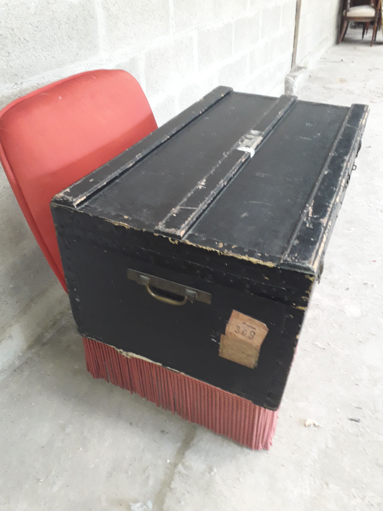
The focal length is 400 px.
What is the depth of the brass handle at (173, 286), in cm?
75.3
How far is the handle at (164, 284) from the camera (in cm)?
75.3
